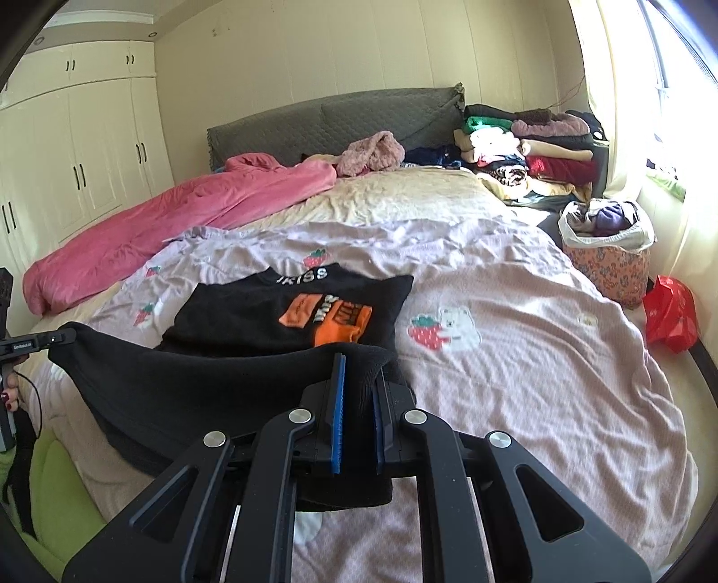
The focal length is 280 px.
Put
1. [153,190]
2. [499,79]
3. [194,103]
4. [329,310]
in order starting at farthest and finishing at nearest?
[153,190] > [194,103] > [499,79] > [329,310]

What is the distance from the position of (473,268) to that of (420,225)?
0.855ft

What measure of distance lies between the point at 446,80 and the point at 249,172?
5.698 ft

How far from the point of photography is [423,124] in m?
1.673

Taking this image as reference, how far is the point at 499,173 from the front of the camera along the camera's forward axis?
127.4 centimetres

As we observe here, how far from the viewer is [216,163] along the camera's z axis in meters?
2.025

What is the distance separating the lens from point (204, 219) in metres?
0.909

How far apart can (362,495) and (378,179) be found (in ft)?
4.688

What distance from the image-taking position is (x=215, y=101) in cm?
186.8

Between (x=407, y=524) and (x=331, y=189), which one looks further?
(x=331, y=189)

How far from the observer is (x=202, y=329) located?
362 mm

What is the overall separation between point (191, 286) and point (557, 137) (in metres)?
1.900

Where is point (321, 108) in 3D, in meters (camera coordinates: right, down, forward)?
(-0.272, -1.441, 1.767)

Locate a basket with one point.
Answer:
[606,256]

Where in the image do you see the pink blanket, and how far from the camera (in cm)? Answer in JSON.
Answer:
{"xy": [171, 229], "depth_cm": 84.8}

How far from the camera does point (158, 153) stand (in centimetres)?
207.0

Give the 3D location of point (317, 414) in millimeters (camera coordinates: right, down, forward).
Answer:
(-12, 37, 79)

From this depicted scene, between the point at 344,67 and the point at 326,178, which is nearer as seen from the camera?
the point at 326,178

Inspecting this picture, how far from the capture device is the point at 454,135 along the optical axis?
5.475 ft
